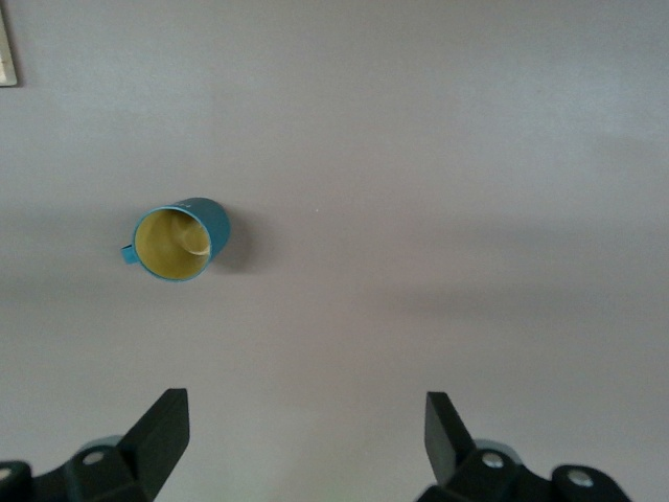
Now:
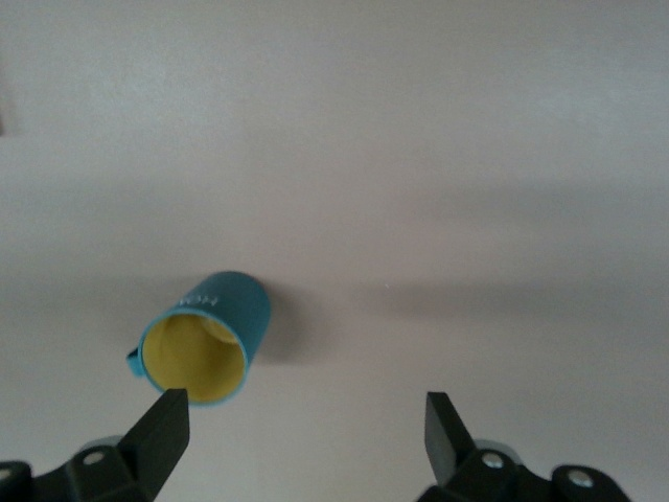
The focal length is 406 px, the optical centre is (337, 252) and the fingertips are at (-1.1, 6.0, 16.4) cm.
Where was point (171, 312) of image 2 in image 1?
[158, 208]
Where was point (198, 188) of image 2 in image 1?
[174, 131]
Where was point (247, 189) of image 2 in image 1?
[212, 133]
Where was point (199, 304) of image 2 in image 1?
[178, 205]
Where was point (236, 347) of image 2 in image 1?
[205, 243]
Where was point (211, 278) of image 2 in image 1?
[184, 199]
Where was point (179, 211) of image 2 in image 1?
[159, 149]
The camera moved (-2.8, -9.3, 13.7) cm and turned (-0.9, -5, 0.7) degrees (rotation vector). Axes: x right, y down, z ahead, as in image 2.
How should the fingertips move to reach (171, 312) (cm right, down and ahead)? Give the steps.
Match in image 1: (158, 208)
Lens distortion: small
With the camera's turn undone = (158, 208) rotated by (0.9, 5, -0.7) degrees = (198, 205)
Parallax in y = 205 − 312 = -107 px
Pixels from centre = 205 − 252 = -47 px
Depth = (focal length × move down − pixels from centre × move ahead) ÷ parallax = (406 × (-9.3) − (-47) × 13.7) ÷ (-107) = (-3775.8 − (-643.9)) ÷ (-107) = -3131.9 ÷ (-107) = 29.3 cm
Right of the camera = (x − centre x) × depth ÷ focal length = (171 − 337) × 29.3 ÷ 406 = -12.0 cm
Down from the camera = (y − centre y) × depth ÷ focal length = (312 − 252) × 29.3 ÷ 406 = 4.3 cm
From the fingertips = (right, down, depth) − fingertips = (-12.0, 4.3, 29.3) − (-1.1, 6.0, 16.4) = (-10.9, -1.7, 12.9) cm
Is that point where the fingertips would close? no
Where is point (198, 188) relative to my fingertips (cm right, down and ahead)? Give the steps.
Match in image 1: (174, 131)
Lens distortion: small
With the camera's turn undone = (174, 131) rotated by (0.9, 5, -0.7) degrees = (212, 130)
Parallax in y = 130 − 188 = -58 px
Pixels from centre = 130 − 252 = -122 px
Depth = (focal length × move down − pixels from centre × move ahead) ÷ parallax = (406 × (-9.3) − (-122) × 13.7) ÷ (-58) = (-3775.8 − (-1671.4)) ÷ (-58) = -2104.4 ÷ (-58) = 36.3 cm
Right of the camera = (x − centre x) × depth ÷ focal length = (198 − 337) × 36.3 ÷ 406 = -12.4 cm
Down from the camera = (y − centre y) × depth ÷ focal length = (188 − 252) × 36.3 ÷ 406 = -5.7 cm
From the fingertips = (right, down, depth) − fingertips = (-12.4, -5.7, 36.3) − (-1.1, 6.0, 16.4) = (-11.3, -11.7, 19.9) cm
Is that point where the fingertips would close? no
